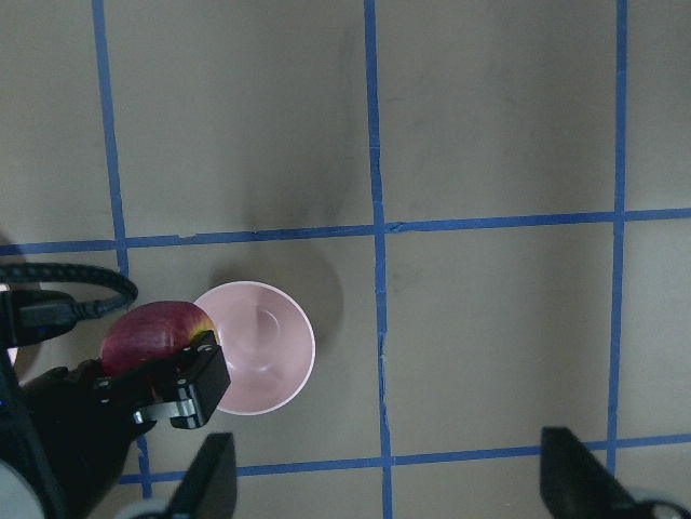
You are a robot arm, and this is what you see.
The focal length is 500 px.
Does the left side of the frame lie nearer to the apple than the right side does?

yes

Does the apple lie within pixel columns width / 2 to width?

no

